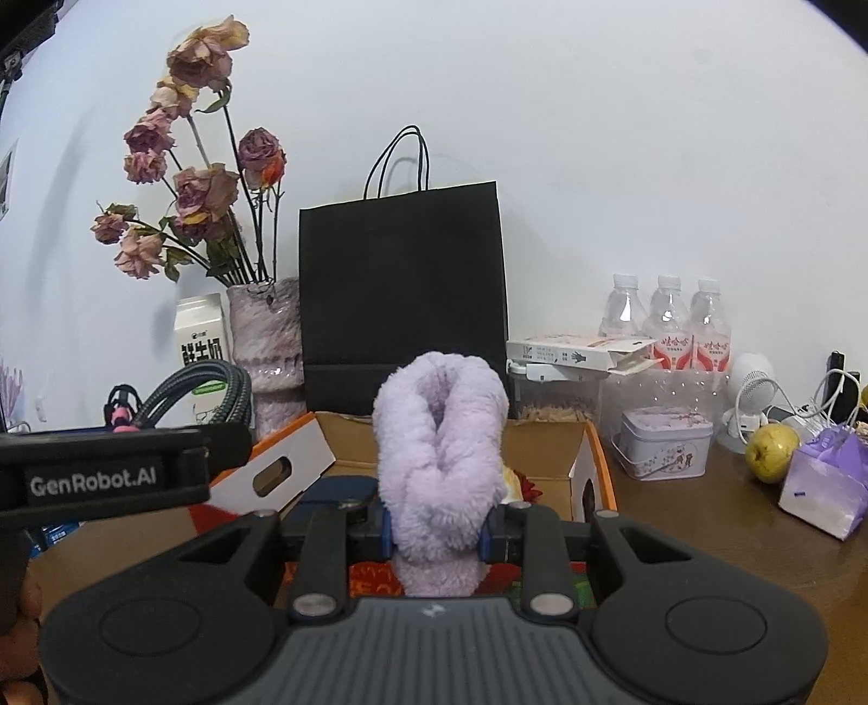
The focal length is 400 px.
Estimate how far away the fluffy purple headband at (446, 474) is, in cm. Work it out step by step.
True span ≈ 3.5 cm
Edge pixels: (378, 474), (502, 474)
Apparent span = 502 − 378 = 124 px
Distance from the camera = focal length × true span ÷ apparent span = 400 × 3.5 ÷ 124 = 11.3 cm
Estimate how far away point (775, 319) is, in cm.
43.5
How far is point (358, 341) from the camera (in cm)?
47.5
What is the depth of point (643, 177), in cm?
43.9
